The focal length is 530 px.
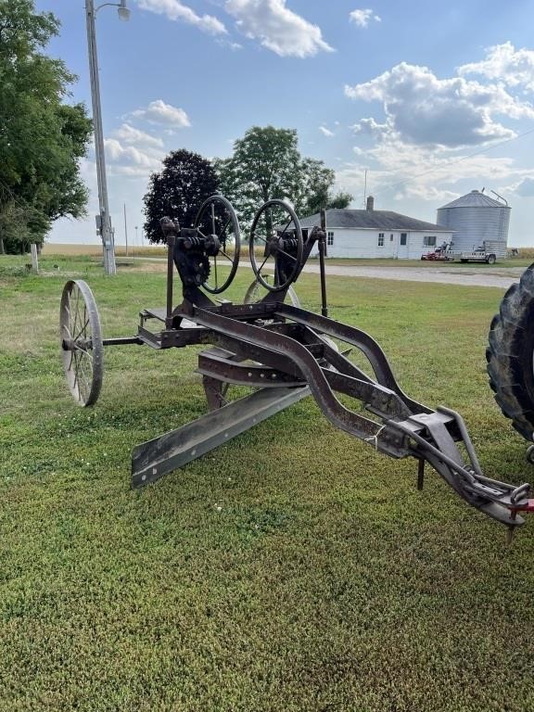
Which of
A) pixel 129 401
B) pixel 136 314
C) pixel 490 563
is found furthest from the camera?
pixel 136 314

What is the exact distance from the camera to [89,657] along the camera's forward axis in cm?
204

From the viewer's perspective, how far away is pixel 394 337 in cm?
786

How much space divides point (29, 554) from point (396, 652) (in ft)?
5.87

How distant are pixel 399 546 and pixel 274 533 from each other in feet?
2.13

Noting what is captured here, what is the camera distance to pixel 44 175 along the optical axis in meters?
21.4

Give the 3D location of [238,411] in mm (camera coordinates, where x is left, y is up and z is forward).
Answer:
(196, -382, 3693)

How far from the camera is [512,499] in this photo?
197 centimetres

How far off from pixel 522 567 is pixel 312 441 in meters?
1.79

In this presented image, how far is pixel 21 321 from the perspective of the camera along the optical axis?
28.8 feet

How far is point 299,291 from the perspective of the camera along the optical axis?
13.7m

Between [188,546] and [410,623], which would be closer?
[410,623]

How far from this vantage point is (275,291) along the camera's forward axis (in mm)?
4305

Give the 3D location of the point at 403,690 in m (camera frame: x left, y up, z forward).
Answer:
(-0.49, -1.20, 1.92)

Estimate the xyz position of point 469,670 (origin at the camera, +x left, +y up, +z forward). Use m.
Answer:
(-0.76, -1.18, 2.00)

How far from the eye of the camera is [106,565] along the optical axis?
8.45 feet

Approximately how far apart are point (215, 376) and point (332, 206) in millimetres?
53359

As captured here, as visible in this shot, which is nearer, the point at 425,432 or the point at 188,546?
the point at 425,432

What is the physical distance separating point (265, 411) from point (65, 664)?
2052 mm

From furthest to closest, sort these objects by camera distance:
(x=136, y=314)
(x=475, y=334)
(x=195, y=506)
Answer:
(x=136, y=314), (x=475, y=334), (x=195, y=506)

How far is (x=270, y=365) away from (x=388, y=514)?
1106mm

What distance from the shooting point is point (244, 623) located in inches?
87.4

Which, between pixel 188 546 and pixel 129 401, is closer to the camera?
pixel 188 546
